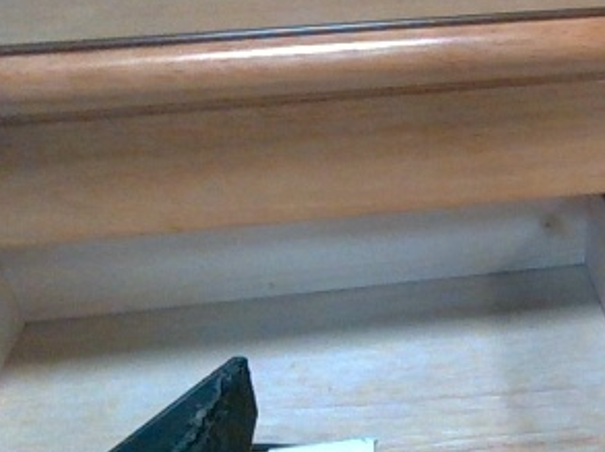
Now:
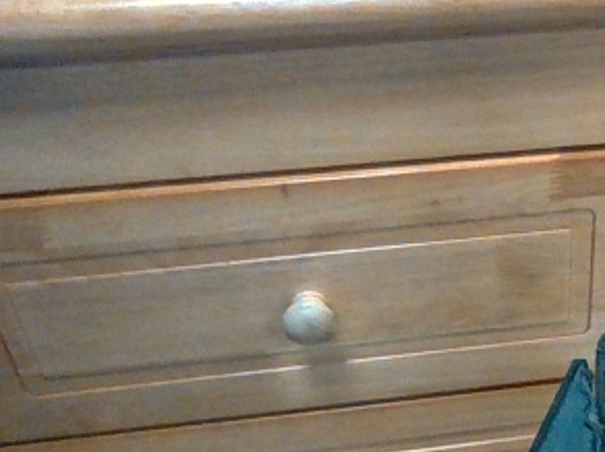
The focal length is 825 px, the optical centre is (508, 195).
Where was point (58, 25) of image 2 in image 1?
[41, 85]
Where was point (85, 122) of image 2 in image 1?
[70, 178]
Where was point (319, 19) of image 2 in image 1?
[310, 76]
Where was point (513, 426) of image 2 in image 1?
out of view
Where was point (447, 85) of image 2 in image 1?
[442, 138]
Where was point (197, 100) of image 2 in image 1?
[185, 155]
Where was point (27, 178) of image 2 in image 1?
[11, 234]
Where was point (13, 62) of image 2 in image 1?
out of view
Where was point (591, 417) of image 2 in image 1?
on the gripper
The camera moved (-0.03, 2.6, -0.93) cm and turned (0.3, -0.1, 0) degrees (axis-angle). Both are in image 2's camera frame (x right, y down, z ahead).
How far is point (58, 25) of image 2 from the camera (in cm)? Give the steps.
Same point in image 1: (41, 85)
Lens distortion: small
Corrected for the turn = (41, 85) rotated by (-0.3, 0.1, 0) degrees = (43, 89)
Shift in y = 89 - 25 = 64 px
Pixels from centre = 89 - 195 = -106 px
Depth = (focal length * move down - pixels from centre * move ahead) / shift = (825 * 2.6 - (-106) * (-0.93)) / 64 = (2145 - 98.58) / 64 = 2046.42 / 64 = 32.0 cm
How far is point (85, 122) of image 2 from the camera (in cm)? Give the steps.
Same point in image 1: (70, 178)
Lens distortion: small
Corrected for the turn = (70, 178) rotated by (-0.3, 0.1, 0) degrees = (72, 182)
Shift in y = 182 - 122 = 60 px
Pixels from centre = 182 - 195 = -13 px
Depth = (focal length * move down - pixels from centre * move ahead) / shift = (825 * 2.6 - (-13) * (-0.93)) / 60 = (2145 - 12.09) / 60 = 2132.91 / 60 = 35.5 cm
